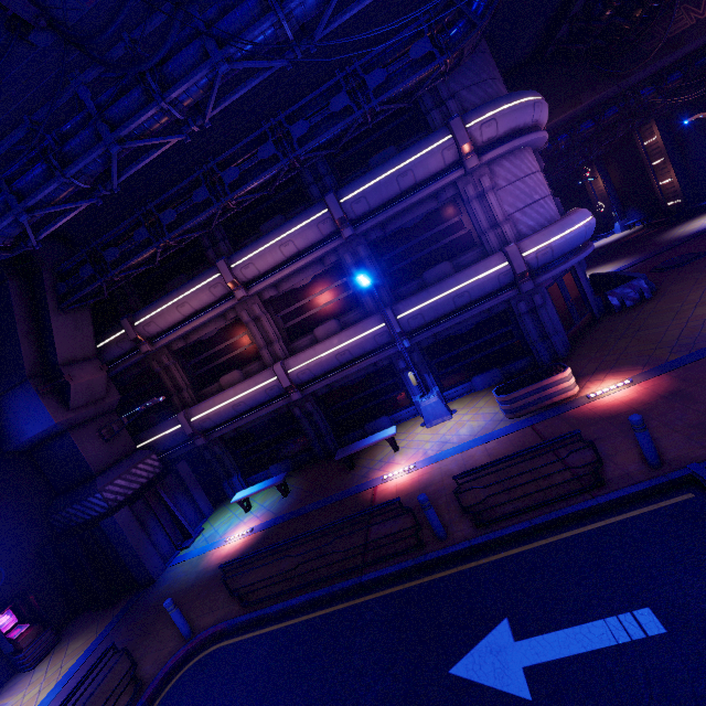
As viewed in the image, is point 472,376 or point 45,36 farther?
point 472,376

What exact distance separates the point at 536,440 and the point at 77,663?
14115mm

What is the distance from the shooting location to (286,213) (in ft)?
46.9

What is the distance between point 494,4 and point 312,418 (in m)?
14.6

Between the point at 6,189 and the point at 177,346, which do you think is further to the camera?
the point at 177,346

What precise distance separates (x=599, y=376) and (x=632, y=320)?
4.61 meters

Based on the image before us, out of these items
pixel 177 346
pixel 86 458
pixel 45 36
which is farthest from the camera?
pixel 177 346

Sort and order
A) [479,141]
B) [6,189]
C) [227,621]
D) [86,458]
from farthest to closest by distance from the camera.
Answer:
[86,458] > [479,141] > [227,621] > [6,189]

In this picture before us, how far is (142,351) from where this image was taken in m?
15.2

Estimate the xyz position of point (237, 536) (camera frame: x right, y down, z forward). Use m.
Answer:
(-4.07, 6.49, 12.48)

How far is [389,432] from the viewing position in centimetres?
1268

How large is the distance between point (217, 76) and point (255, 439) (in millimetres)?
13898

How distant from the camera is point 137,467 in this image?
14.4 m

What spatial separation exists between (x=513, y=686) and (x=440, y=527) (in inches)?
115

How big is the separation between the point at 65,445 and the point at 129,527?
3894 mm

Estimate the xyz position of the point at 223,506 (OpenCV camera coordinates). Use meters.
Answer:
(-5.93, 7.04, 16.14)

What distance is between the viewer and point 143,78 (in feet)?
20.8

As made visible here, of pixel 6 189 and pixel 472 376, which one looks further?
pixel 472 376

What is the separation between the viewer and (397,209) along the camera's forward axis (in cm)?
1290

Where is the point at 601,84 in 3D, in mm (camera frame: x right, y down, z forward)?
(12817, -13840, 18188)

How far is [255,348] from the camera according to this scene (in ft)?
51.6

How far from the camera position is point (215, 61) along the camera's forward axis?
235 inches

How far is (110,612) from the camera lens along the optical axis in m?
11.8
